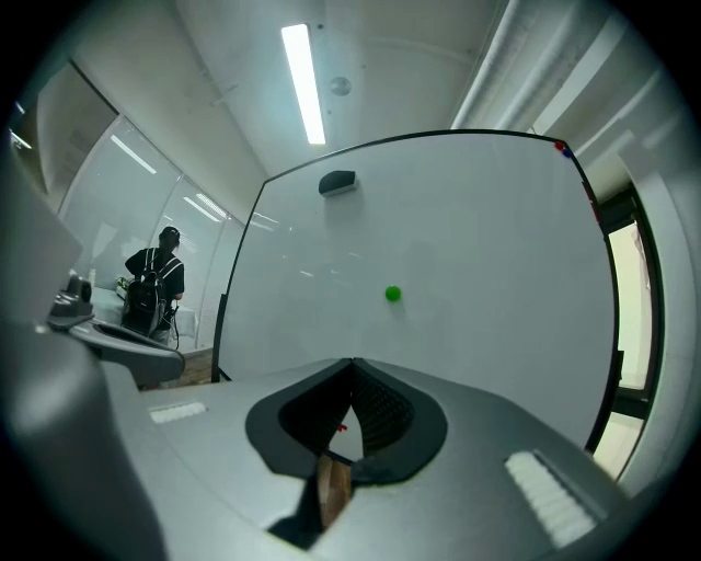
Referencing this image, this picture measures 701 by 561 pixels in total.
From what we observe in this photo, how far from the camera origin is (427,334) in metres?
0.281

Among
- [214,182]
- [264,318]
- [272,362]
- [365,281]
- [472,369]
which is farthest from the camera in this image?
[214,182]

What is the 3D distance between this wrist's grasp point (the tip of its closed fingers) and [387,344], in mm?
228

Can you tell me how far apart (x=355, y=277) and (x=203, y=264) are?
3.187 metres

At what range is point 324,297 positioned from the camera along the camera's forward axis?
1.294ft

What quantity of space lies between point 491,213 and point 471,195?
0.059 m

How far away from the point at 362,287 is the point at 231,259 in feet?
11.486

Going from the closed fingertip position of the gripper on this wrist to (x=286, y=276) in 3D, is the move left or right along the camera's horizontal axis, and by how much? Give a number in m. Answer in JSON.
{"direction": "left", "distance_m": 0.190}

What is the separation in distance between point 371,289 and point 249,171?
3.704 metres

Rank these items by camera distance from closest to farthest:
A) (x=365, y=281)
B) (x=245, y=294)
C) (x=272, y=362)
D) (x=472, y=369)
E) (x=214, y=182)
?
(x=472, y=369) < (x=365, y=281) < (x=272, y=362) < (x=245, y=294) < (x=214, y=182)

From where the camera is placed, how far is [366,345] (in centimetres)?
32.4

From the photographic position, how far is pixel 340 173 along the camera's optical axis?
436mm

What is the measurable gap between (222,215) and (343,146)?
7.978 feet

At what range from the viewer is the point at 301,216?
1.673ft

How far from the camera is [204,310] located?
234.3 centimetres

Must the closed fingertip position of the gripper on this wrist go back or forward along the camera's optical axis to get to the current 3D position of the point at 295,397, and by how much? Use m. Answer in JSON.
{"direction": "back", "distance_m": 0.047}

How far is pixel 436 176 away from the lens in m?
0.342

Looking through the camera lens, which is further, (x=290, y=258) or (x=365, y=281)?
(x=290, y=258)

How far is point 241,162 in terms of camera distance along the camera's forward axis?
236.5cm

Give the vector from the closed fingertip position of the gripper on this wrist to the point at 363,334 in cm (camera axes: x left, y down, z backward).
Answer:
(-2.8, 6.7, -22.6)

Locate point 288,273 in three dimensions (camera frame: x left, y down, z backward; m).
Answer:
(0.190, -0.011, -0.470)

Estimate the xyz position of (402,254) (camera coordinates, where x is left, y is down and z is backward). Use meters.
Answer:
(-0.104, -0.047, -0.337)

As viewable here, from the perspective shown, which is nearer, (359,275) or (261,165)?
(359,275)

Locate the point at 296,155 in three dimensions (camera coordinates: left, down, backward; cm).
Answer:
(99.7, -214.9, -244.3)

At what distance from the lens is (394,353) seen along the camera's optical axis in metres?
0.297

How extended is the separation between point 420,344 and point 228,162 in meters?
3.642

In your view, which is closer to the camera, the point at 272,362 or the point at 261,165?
the point at 272,362
